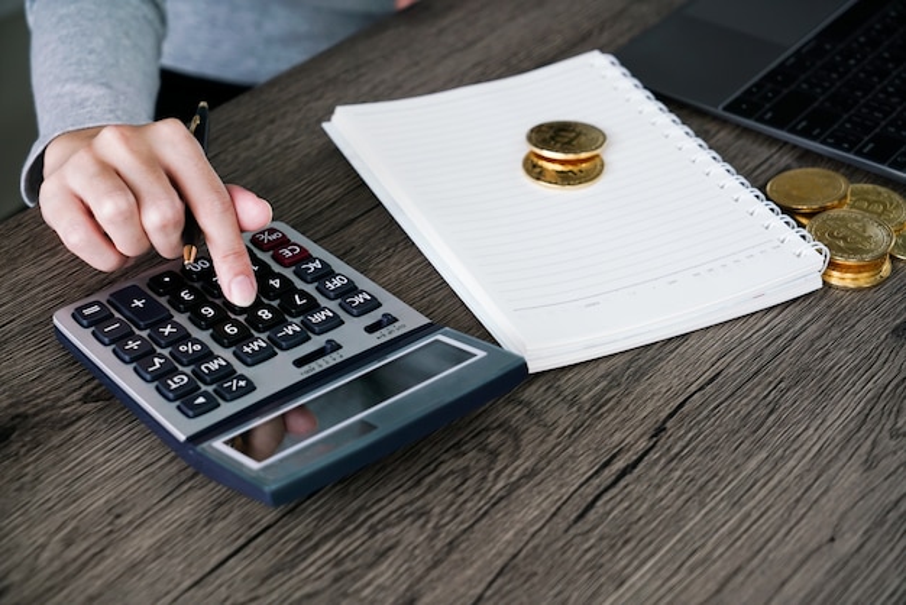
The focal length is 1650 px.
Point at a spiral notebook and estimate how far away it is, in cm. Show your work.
Location: (589, 233)
Edges: (329, 133), (819, 285)
Apparent span = √((819 − 329)² + (285 − 133)²) = 513 px
Real span ≈ 24.3 cm
Depth = focal length × real span ÷ apparent span = 1650 × 24.3 ÷ 513 = 78.2 cm
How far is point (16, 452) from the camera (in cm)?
67.6
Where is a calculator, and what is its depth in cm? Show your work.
Location: (280, 366)
Edges: (58, 336), (510, 388)
Apparent span = √((510 − 58)² + (388 − 336)²) = 455 px
Real span ≈ 18.7 cm
Depth = focal length × real span ÷ apparent span = 1650 × 18.7 ÷ 455 = 67.8 cm
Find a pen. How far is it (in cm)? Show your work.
Location: (188, 212)
Edges: (187, 264), (201, 102)
Apparent span = √((201 − 187)² + (264 − 102)²) = 163 px
Real span ≈ 7.2 cm
Depth = focal length × real span ÷ apparent span = 1650 × 7.2 ÷ 163 = 72.9 cm
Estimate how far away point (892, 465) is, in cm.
66.5
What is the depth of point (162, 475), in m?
0.663
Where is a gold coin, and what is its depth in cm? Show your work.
Location: (851, 235)
Edges: (808, 225), (892, 245)
Apparent span = √((892 − 808)² + (245 − 225)²) = 86 px
Real span ≈ 4.0 cm
Depth = focal length × real span ÷ apparent span = 1650 × 4.0 ÷ 86 = 76.7 cm
